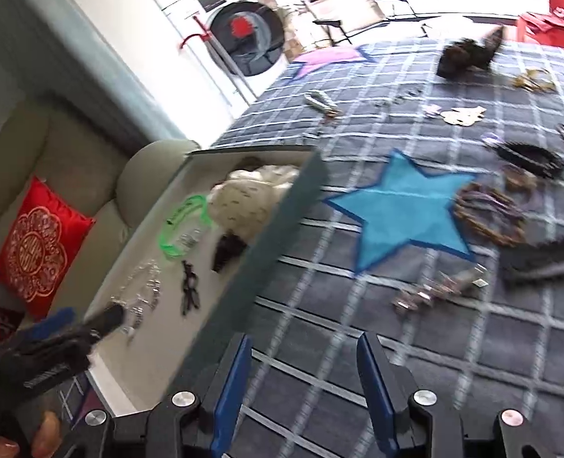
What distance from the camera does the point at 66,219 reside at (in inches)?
32.66

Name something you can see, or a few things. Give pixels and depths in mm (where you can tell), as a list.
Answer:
- checked cloth (332, 438): 145 mm
- beaded ring (489, 214)
- black clip (549, 258): 137 mm
- box (281, 234): 246 mm
- silver trinket (440, 291): 170 mm

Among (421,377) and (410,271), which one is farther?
(410,271)

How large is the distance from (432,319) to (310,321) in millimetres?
83

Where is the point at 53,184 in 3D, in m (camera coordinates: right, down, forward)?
(-0.851, -0.195, 0.898)

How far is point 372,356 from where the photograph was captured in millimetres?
92

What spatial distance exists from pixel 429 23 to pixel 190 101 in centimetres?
131.0

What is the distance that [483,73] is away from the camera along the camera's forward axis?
28.8cm

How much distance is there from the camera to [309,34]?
1.802m

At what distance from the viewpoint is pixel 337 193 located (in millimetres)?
268

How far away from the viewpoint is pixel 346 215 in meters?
0.247

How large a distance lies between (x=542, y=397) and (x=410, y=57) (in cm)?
45.9

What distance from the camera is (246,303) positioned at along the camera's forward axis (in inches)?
8.94

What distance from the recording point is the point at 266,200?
242 mm

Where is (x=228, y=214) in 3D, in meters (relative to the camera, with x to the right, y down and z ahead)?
(-0.047, -0.013, 0.265)

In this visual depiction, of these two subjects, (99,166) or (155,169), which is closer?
(155,169)

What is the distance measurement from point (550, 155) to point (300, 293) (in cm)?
24.0

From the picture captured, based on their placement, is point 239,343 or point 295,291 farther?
point 295,291
